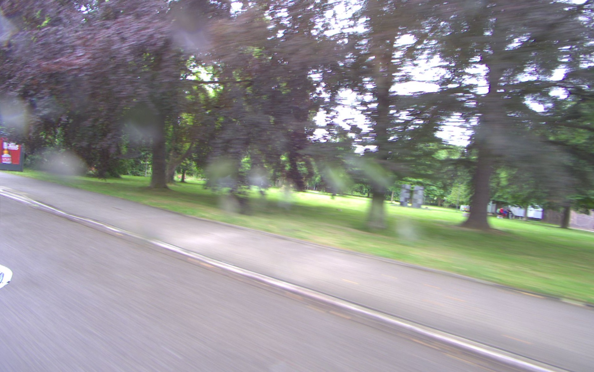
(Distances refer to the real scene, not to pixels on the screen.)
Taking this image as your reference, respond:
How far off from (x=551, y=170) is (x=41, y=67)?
13390 millimetres

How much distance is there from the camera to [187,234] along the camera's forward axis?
782 centimetres

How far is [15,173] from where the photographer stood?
66.4 ft

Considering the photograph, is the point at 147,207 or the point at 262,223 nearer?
the point at 262,223

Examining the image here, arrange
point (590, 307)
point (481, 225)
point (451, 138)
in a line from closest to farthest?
point (590, 307), point (451, 138), point (481, 225)

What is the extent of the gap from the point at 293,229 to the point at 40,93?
10952 mm

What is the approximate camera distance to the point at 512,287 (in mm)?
5790

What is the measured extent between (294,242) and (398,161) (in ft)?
15.4

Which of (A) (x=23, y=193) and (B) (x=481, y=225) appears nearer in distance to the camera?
(A) (x=23, y=193)

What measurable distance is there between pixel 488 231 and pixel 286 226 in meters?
11.4

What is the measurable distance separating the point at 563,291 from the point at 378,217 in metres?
5.97

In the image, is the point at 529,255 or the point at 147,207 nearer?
the point at 529,255

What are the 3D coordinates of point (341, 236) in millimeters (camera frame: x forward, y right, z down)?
(9088, 1287, 1222)

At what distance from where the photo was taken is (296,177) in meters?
18.3

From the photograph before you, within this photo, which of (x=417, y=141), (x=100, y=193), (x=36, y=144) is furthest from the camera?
(x=36, y=144)

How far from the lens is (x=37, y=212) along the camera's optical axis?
29.1 ft

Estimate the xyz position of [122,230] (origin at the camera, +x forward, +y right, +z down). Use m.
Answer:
(7.56, -4.35, 0.86)

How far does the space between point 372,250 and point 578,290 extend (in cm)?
390

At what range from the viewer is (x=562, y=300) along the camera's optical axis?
5391 millimetres

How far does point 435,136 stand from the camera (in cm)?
960

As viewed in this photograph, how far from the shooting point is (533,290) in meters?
5.67

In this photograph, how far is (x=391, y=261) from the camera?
22.9ft

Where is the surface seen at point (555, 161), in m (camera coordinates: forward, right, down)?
(7.47, 6.30, -0.76)
